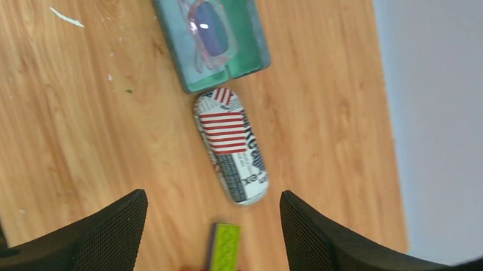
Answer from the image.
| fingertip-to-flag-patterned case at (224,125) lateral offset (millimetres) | right: 5 |
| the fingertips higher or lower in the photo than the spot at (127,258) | higher |
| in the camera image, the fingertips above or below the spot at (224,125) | below |
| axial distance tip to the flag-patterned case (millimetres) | 203 |
